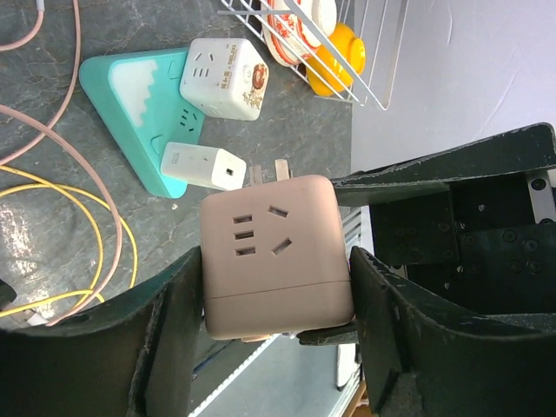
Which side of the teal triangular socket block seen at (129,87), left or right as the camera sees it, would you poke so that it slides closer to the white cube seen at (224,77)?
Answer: left
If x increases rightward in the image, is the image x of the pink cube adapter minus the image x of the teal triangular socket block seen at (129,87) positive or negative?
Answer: positive
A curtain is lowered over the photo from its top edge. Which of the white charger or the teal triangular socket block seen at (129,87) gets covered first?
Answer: the teal triangular socket block
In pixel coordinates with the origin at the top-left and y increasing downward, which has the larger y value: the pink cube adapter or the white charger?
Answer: the pink cube adapter
